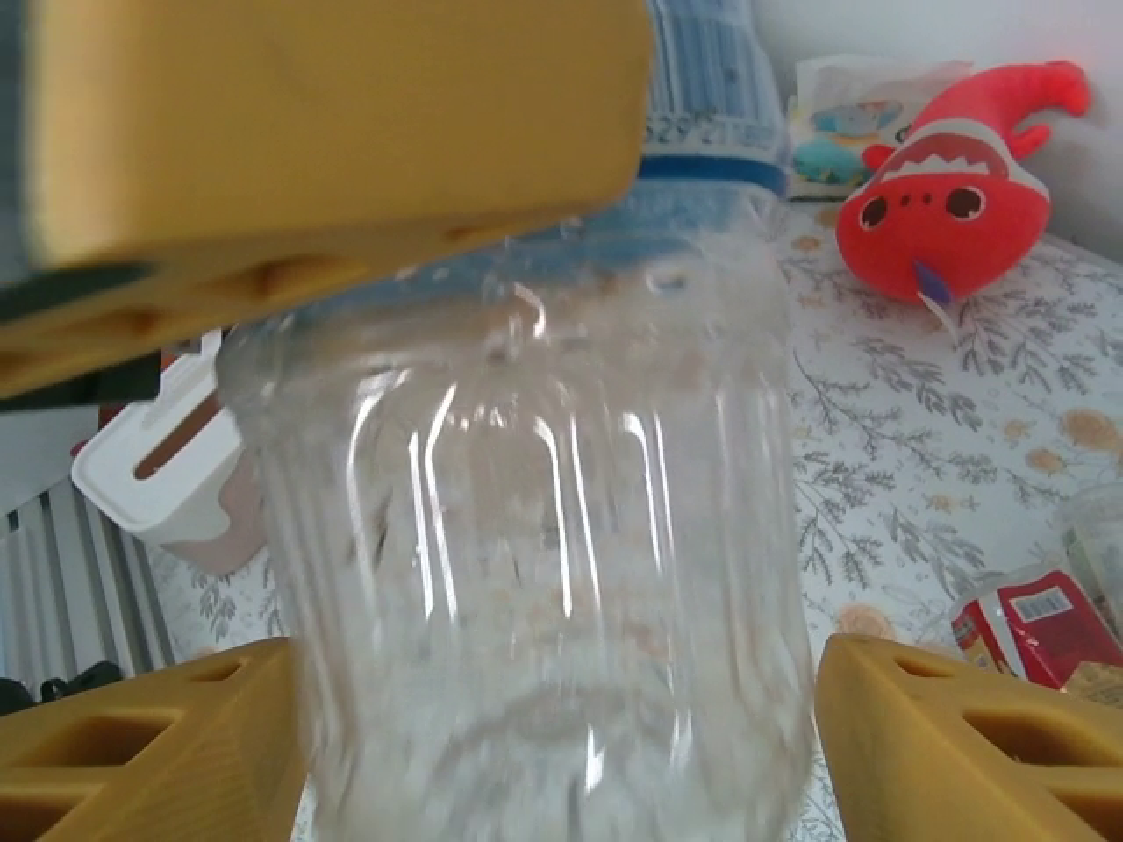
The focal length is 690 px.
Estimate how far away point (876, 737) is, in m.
0.078
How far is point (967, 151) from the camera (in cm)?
46.3
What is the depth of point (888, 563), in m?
0.414
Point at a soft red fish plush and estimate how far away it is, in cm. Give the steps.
Location: (950, 211)
Edges: (856, 272), (1089, 95)
Span in the image = sqrt((1089 - 856)**2 + (272 - 95)**2) = 293 px
Physical span ~ 20.5 cm
Depth = focal length * physical span / span in the image = 690 * 20.5 / 293 = 48.3 cm
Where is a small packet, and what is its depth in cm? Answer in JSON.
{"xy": [1030, 627], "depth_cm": 32.1}
